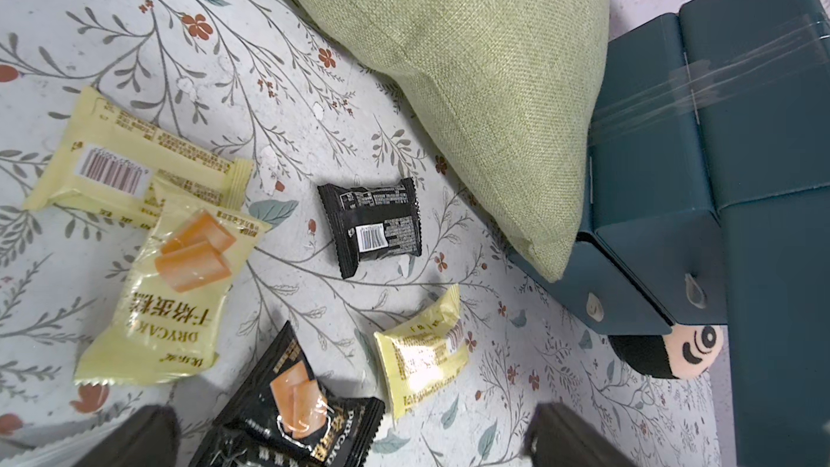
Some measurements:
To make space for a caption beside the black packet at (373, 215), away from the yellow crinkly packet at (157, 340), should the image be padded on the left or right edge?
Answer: right
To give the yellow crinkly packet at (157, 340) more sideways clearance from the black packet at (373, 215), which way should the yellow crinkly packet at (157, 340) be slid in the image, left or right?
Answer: left
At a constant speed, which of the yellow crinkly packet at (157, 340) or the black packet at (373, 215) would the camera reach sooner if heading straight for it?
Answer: the yellow crinkly packet
